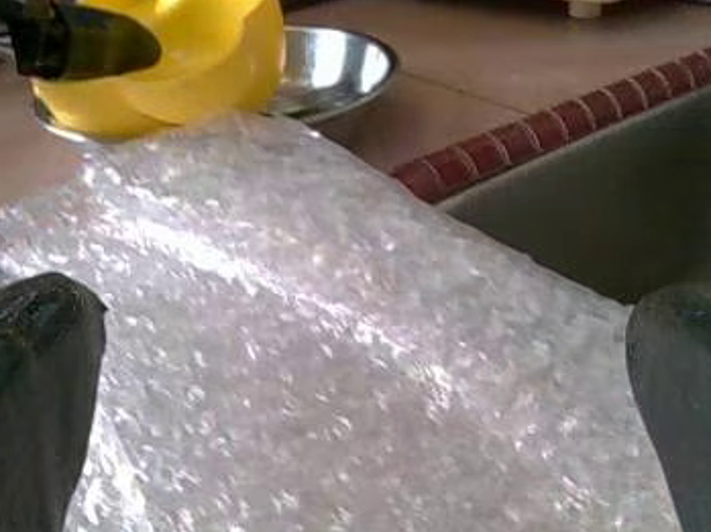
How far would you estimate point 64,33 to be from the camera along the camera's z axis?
1.031 ft

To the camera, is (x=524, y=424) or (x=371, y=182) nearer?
(x=524, y=424)

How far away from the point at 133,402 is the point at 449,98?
26.9cm

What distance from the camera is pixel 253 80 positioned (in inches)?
12.64

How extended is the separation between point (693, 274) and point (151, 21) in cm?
33.0

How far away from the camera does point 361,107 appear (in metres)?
0.332

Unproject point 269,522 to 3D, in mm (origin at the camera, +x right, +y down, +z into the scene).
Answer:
(-17, 50, 156)

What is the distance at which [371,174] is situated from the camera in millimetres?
261

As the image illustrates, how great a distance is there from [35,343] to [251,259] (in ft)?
0.523

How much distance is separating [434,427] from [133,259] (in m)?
0.117

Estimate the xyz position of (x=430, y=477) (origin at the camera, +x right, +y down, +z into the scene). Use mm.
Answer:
(15, 42, 162)

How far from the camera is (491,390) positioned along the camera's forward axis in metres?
0.182

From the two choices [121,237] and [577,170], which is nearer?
[121,237]

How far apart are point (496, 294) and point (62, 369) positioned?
0.465 feet

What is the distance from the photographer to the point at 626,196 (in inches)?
16.74

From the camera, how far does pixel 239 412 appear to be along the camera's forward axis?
0.605ft

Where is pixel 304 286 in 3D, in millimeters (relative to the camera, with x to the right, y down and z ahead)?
(-14, 6, 224)

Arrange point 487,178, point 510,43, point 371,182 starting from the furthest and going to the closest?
1. point 510,43
2. point 487,178
3. point 371,182

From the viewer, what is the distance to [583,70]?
1.428 ft

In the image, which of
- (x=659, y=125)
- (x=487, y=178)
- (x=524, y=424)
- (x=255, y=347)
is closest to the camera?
(x=524, y=424)

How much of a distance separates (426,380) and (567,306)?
0.138 ft

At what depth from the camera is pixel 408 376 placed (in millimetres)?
189
